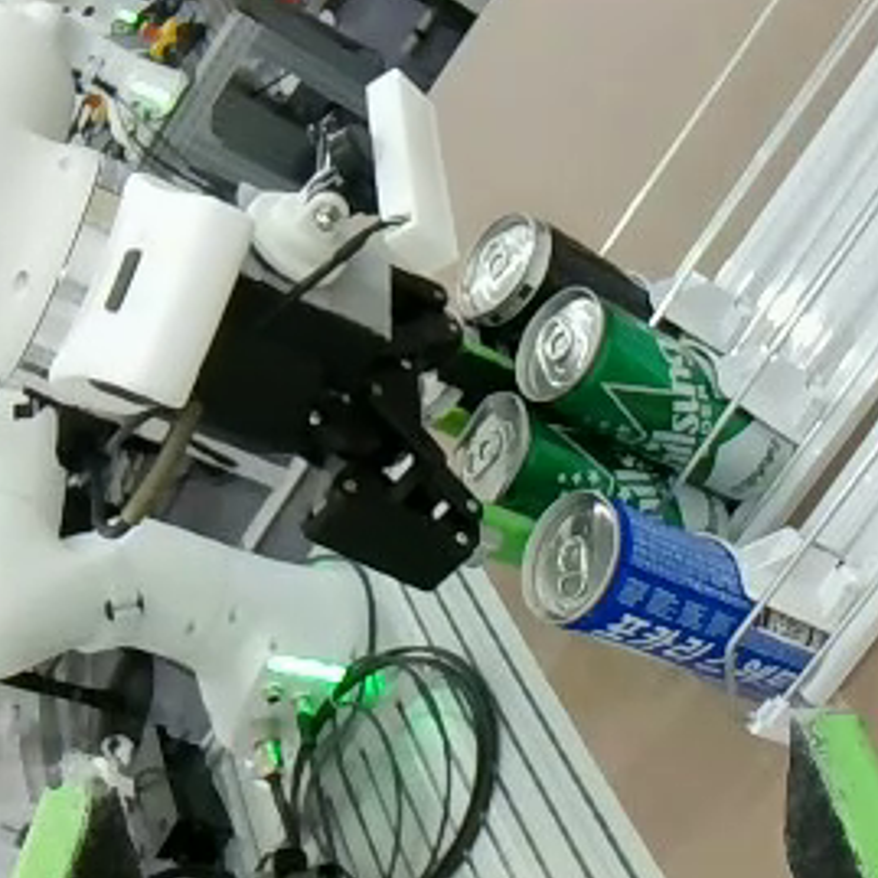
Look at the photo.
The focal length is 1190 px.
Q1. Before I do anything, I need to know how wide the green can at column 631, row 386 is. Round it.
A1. 5 centimeters

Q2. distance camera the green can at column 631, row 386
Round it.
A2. 48 centimeters

